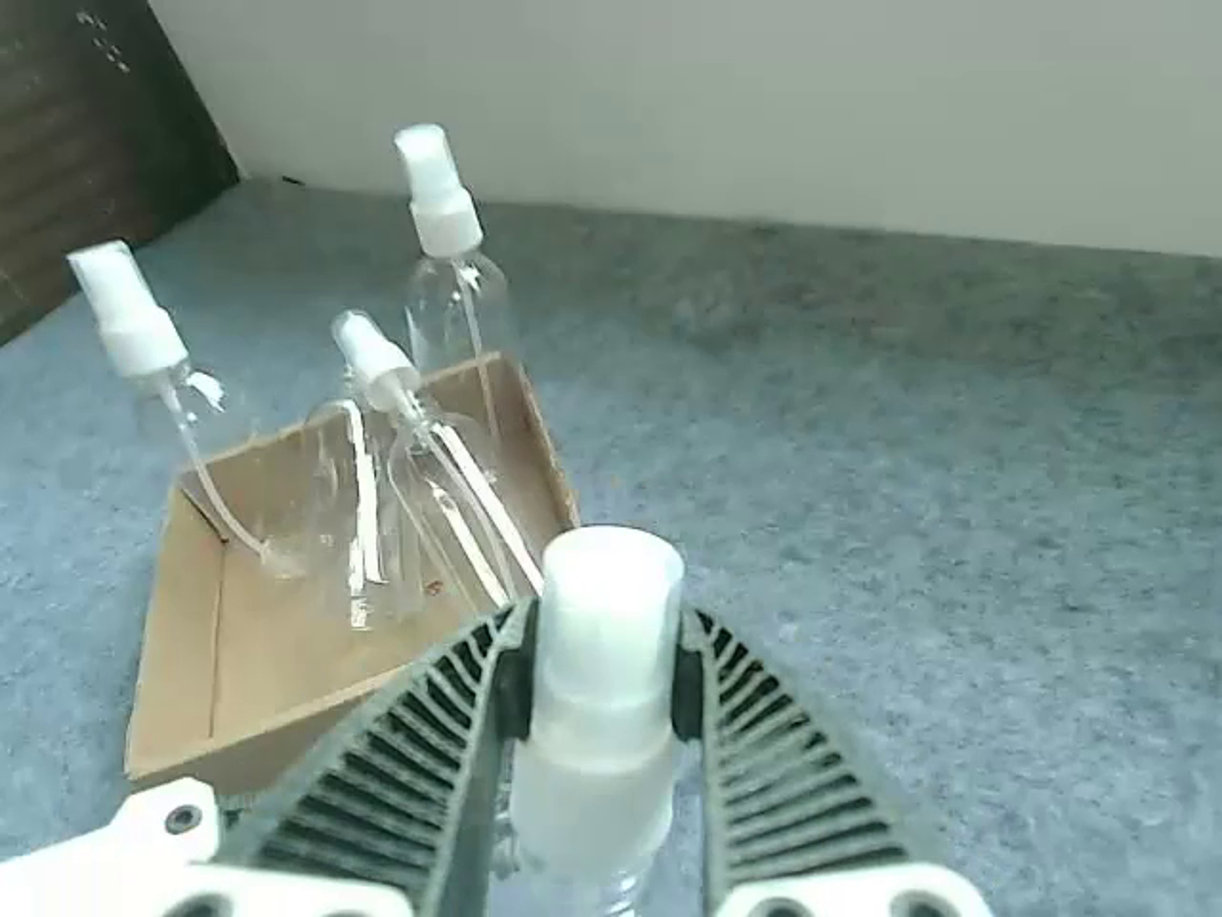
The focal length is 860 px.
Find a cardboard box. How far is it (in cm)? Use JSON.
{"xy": [252, 669], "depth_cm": 33.2}
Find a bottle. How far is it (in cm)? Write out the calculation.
Pixel: (461, 319)
Edges: (426, 125), (465, 359)
Size in pixels = sqrt((465 - 426)^2 + (359 - 125)^2) = 237 px
True size ≈ 8.9 cm
Depth = focal length * true size / size in pixels = 860 * 8.9 / 237 = 32.3 cm
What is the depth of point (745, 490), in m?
0.345
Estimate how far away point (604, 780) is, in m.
0.119
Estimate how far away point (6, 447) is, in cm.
48.7
